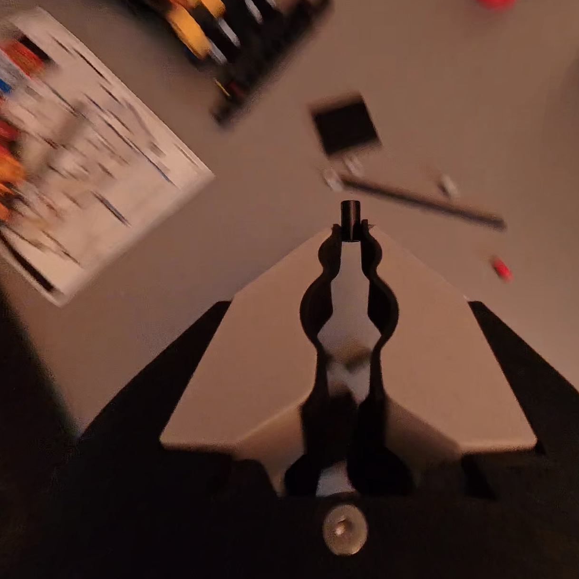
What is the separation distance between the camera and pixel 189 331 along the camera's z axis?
91 millimetres

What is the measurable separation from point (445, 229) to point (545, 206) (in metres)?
0.060

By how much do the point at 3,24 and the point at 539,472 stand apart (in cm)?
33.9

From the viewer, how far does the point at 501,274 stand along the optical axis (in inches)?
7.49

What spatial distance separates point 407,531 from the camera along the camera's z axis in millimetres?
50

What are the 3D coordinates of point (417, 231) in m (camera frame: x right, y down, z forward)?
(0.073, -0.033, 0.203)

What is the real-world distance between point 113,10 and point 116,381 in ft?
0.719

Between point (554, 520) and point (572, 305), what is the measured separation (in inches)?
7.15

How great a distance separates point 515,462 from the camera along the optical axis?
58mm

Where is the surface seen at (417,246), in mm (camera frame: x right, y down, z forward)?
(72, -24, 202)

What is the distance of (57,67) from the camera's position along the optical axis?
241 mm

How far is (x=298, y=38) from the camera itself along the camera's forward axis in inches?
8.45

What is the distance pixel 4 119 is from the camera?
0.790ft

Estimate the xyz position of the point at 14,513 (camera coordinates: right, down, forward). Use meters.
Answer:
(-0.111, 0.092, 0.189)

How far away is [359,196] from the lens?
0.689 ft

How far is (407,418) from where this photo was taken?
6.7 centimetres
